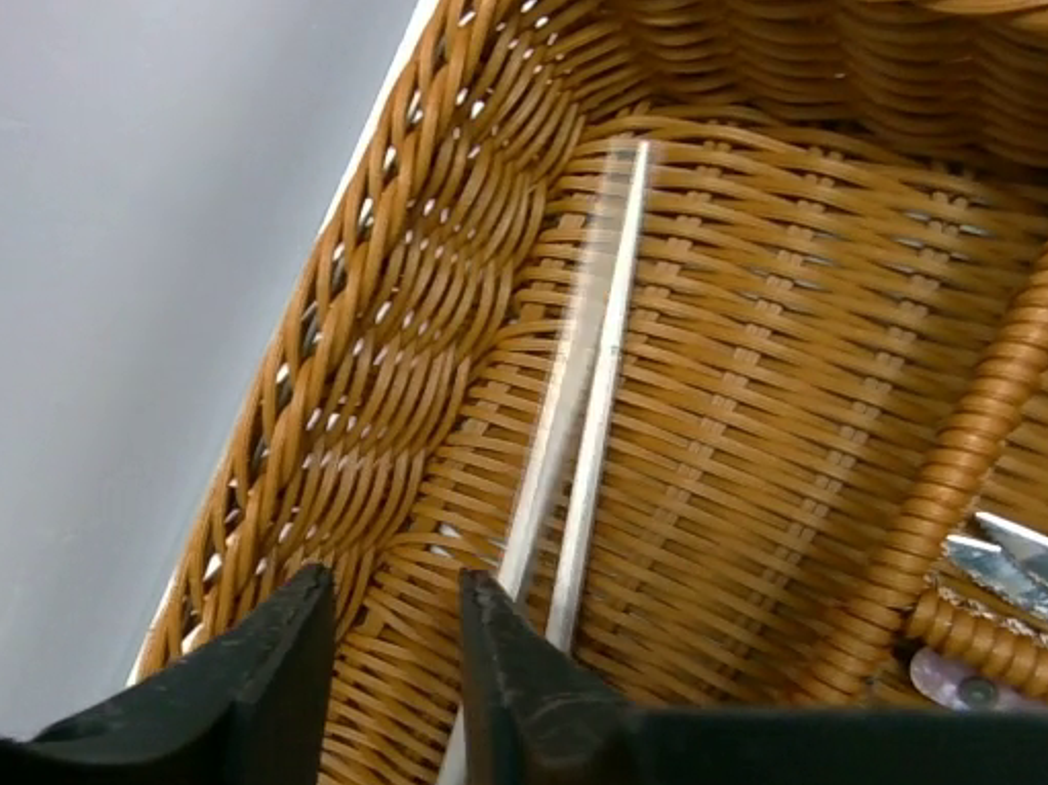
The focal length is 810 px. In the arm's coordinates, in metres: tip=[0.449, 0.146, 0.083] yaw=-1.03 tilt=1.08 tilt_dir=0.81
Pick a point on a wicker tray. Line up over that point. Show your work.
Wicker tray: pixel (860, 304)
Going straight down, the gripper lands at: (515, 590)
Offset right in the picture ≈ 0.082 m
Offset up in the picture ≈ 0.061 m
Picture right, in the arm's axes = (cos(yaw), sin(yaw)) = (cos(-1.03), sin(-1.03)) = (0.515, -0.857)
Picture up, in the arm's axes = (-sin(yaw), cos(yaw)) = (0.857, 0.515)
Move = offset right · picture right + offset up · picture up = 0.082 · (0.515, -0.857) + 0.061 · (0.857, 0.515) = (0.095, -0.039) m
Target = tip + move = (0.449, 0.146) + (0.095, -0.039) = (0.544, 0.107) m
Distance to move = √(0.095² + (-0.039)²) = 0.103 m
Lined up already (within 0.02 m)? 0.103 ≥ 0.02, so no
